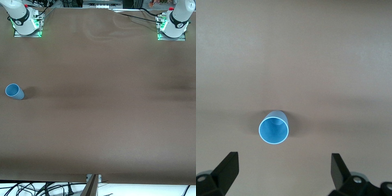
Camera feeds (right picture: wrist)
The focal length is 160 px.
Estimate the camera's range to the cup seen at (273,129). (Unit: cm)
49.1 cm
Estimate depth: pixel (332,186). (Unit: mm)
571 mm
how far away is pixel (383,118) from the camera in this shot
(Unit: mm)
519 mm
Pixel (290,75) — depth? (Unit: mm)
492 mm
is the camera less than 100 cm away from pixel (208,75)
yes
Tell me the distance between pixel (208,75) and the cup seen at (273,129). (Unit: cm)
26.3 cm
